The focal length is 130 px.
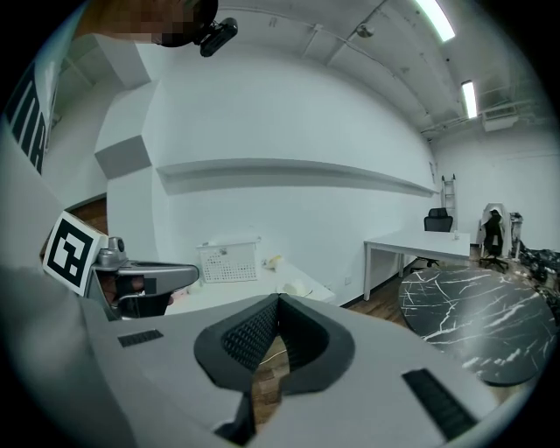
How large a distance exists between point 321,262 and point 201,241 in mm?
987

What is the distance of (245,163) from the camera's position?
0.829 m

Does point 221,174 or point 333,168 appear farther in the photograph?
point 333,168

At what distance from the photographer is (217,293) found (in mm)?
549

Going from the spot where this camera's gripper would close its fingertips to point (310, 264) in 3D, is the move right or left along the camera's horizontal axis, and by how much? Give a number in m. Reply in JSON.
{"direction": "right", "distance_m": 0.258}

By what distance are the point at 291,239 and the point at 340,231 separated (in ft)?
1.684

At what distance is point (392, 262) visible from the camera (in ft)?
5.020

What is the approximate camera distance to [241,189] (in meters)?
0.915

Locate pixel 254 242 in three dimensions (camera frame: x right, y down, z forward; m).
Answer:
(-0.133, 0.084, 0.645)

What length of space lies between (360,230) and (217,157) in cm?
143.2

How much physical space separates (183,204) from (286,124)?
0.938 metres

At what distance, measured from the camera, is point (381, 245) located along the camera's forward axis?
1118 millimetres

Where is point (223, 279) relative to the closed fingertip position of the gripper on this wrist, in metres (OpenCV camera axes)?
(-0.304, 0.237, 0.548)

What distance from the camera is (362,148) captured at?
3.593 ft

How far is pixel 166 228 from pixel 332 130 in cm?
151.0

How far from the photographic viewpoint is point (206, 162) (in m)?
0.712

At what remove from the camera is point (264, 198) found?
968 mm

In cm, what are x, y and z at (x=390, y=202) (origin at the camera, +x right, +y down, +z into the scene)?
(149.7, -32.1, 148.6)

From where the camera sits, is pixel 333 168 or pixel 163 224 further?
pixel 333 168

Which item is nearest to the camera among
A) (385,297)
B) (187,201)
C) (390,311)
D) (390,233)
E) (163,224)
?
(163,224)

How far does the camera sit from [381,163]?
1.203 m

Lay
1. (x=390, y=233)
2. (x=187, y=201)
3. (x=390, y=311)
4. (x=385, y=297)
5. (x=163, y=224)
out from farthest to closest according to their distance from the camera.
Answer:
(x=390, y=233), (x=385, y=297), (x=390, y=311), (x=187, y=201), (x=163, y=224)

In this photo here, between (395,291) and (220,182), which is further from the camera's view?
(395,291)

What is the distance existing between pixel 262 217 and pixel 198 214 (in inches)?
18.20

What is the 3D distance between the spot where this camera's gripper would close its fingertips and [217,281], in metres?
0.691

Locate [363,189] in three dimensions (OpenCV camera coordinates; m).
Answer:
(0.914, -0.406, 1.298)

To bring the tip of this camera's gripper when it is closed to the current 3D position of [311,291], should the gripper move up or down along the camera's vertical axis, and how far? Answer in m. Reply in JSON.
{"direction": "down", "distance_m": 0.227}
